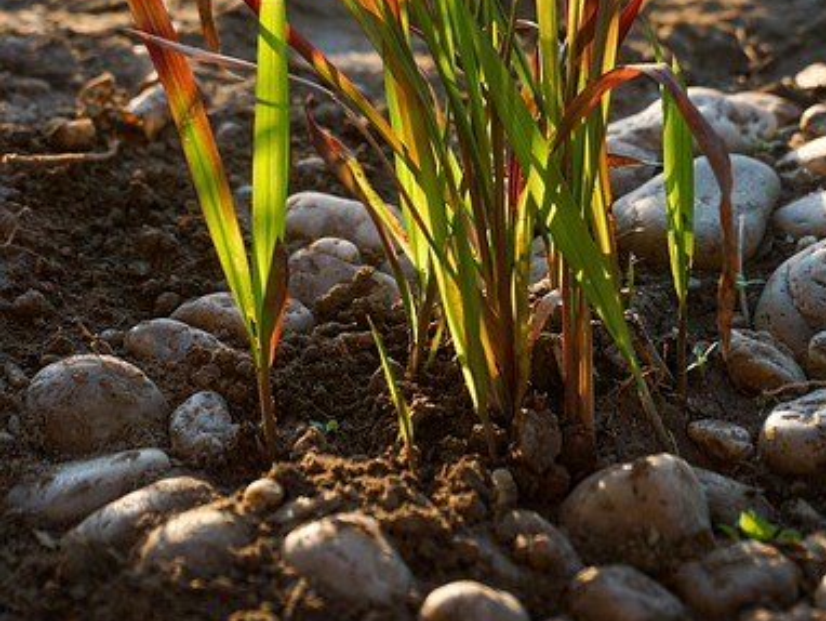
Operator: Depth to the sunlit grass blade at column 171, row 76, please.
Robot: By my estimate, the sunlit grass blade at column 171, row 76 is 35.5 inches from the camera.
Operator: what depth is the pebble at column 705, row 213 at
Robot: From the lens, the pebble at column 705, row 213 is about 41.5 inches away.
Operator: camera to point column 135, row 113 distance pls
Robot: From the viewpoint of this photo, point column 135, row 113 is 45.7 inches away.
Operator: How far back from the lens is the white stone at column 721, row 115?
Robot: From the lens, the white stone at column 721, row 115 is about 44.9 inches away.
